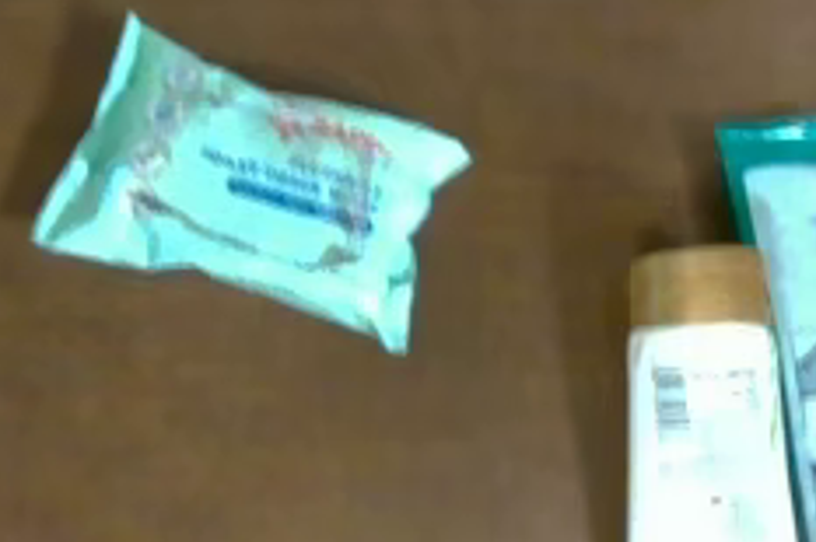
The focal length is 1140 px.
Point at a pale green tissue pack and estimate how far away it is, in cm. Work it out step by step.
Position in the image: (232, 180)
Opposite edges: (90, 131), (413, 256)
Size in the image = sqrt((413 - 90)^2 + (256 - 131)^2) = 346 px
True size: about 11.5 cm
Depth = focal length * true size / size in the image = 1140 * 11.5 / 346 = 37.9 cm
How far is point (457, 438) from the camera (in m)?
0.40
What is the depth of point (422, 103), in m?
0.43
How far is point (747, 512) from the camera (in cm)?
37.5
